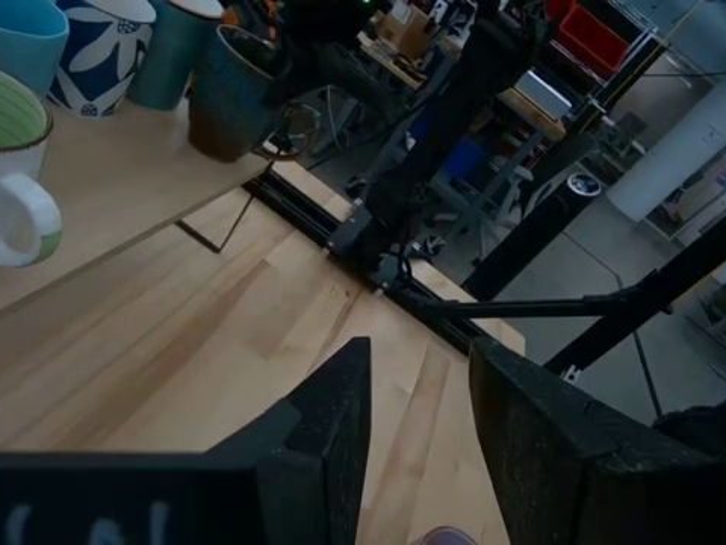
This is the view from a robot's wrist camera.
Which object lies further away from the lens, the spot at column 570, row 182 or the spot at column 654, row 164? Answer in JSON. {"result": "spot at column 654, row 164"}
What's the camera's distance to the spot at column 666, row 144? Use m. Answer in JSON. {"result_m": 5.03}
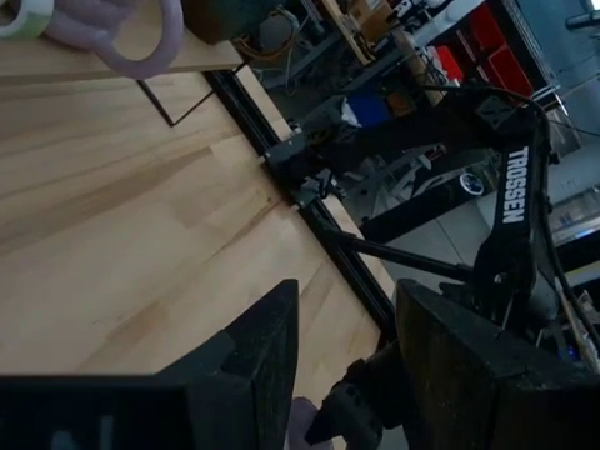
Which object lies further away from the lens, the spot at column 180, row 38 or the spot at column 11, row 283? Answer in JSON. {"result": "spot at column 11, row 283"}
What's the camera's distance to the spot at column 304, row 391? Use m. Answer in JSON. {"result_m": 0.56}
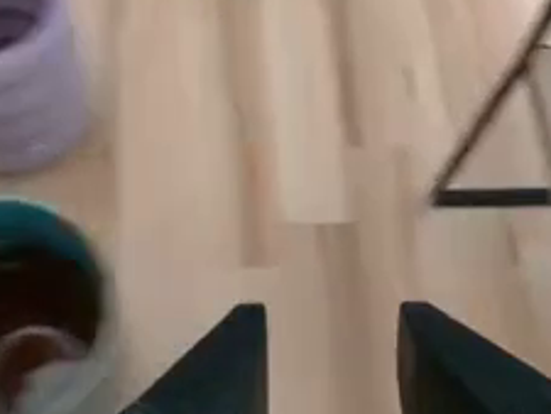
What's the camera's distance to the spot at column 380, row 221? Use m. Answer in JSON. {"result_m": 0.47}
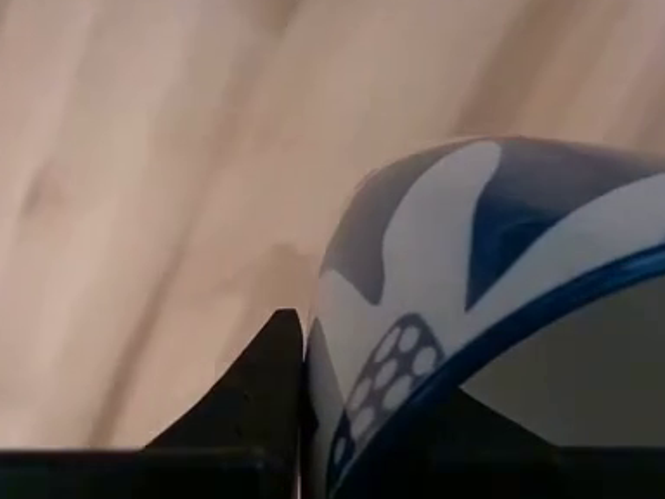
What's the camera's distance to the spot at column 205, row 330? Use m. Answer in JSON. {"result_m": 0.34}
